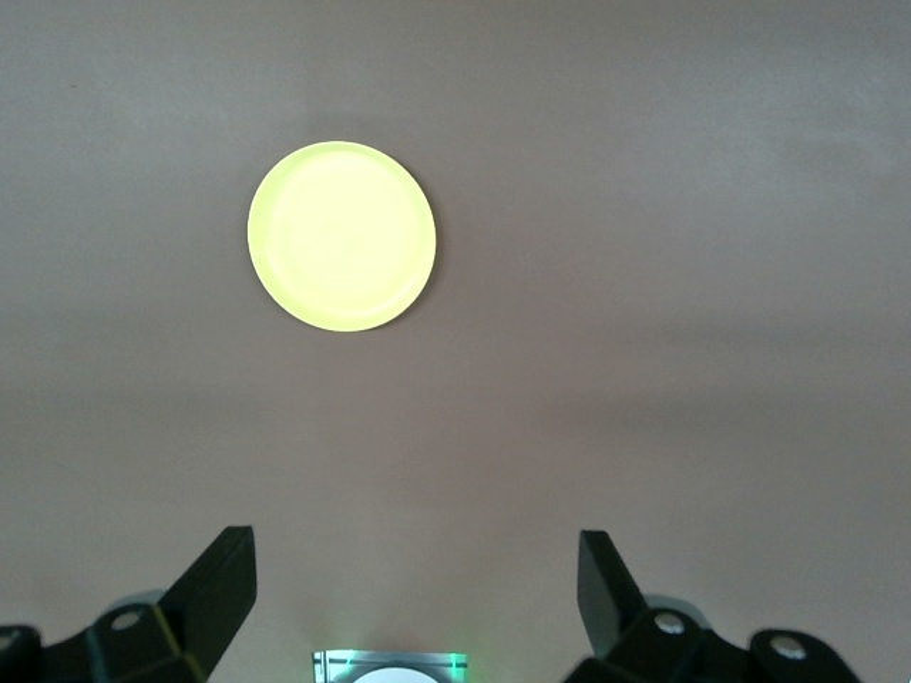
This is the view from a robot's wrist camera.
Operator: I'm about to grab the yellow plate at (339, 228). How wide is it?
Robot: 18.5 cm
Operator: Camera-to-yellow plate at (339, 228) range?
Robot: 55.5 cm
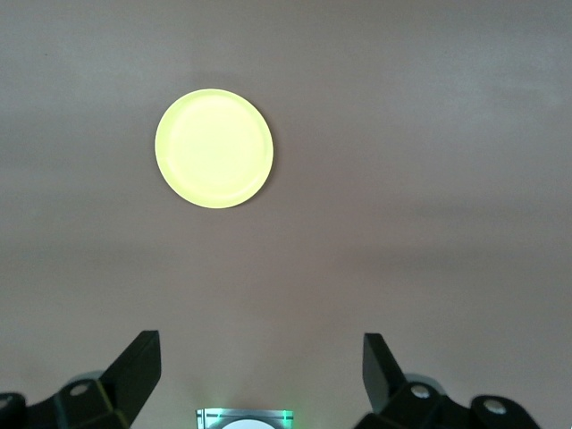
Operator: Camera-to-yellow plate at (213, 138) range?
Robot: 55.2 cm
